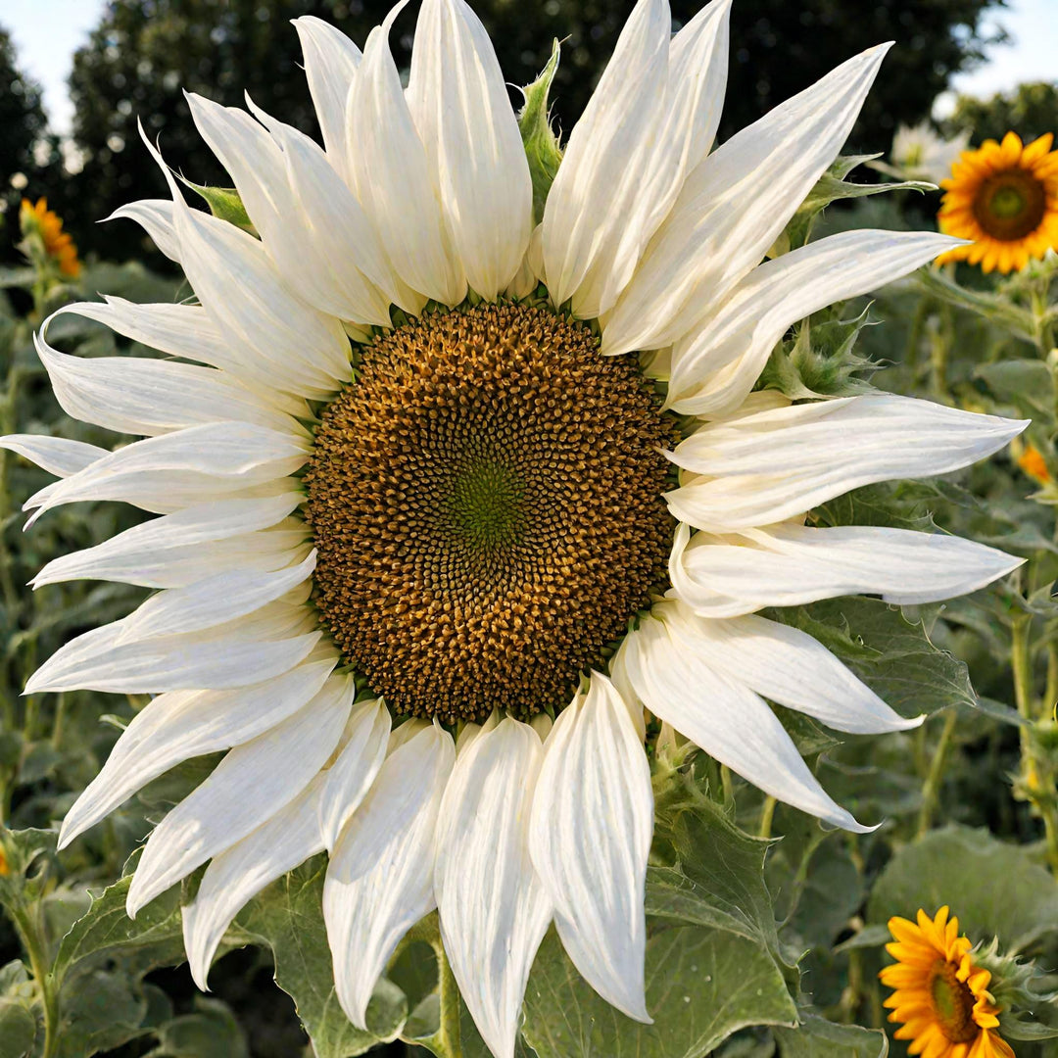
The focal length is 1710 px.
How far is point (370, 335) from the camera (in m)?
0.47
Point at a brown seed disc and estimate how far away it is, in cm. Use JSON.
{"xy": [486, 511], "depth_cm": 46.2}
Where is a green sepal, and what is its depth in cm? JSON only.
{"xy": [540, 134], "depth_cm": 43.5}
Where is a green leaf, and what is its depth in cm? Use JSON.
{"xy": [887, 650], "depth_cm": 40.9}
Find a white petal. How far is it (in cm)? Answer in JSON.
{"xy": [821, 454], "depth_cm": 39.2}
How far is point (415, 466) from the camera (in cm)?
46.0
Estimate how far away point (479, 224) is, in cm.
42.8
